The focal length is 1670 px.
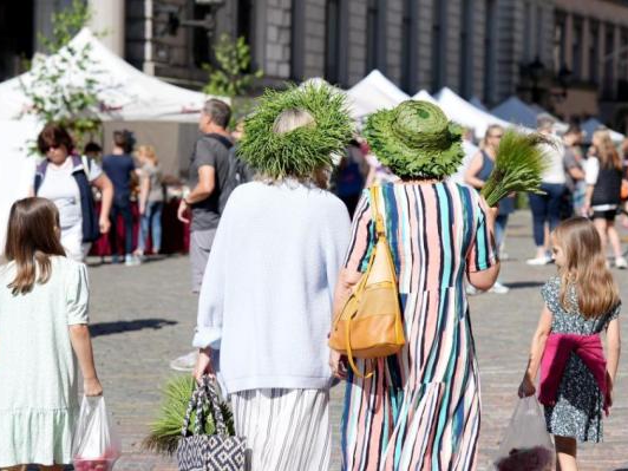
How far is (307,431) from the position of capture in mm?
5281

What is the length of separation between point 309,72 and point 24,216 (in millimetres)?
29911

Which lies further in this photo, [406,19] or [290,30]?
[406,19]

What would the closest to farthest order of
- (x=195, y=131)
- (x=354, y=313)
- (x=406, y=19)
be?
(x=354, y=313), (x=195, y=131), (x=406, y=19)

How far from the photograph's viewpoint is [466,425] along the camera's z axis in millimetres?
5142

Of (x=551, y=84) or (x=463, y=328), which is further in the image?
(x=551, y=84)

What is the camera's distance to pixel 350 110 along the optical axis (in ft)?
18.4

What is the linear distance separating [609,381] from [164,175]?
662 inches

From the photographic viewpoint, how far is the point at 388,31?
132 ft

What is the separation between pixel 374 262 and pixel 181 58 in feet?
78.0

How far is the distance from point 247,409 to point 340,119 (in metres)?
0.98

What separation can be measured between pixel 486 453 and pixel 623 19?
59.2 m

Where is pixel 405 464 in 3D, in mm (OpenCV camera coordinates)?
(278, 696, 5080)

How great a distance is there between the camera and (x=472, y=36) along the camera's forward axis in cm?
4663

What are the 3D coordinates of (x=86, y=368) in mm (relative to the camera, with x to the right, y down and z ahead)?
(-810, 475, 5958)

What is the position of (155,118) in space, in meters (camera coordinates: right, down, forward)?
(-1.89, -1.39, 19.93)

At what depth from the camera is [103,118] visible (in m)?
21.3

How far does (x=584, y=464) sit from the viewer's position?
729 centimetres

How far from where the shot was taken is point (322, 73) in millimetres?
36312

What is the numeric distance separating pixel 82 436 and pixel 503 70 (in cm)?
4408

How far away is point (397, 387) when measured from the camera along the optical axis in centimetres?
509

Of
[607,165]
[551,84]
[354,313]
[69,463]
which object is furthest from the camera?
[551,84]

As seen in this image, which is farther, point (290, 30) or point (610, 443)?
point (290, 30)
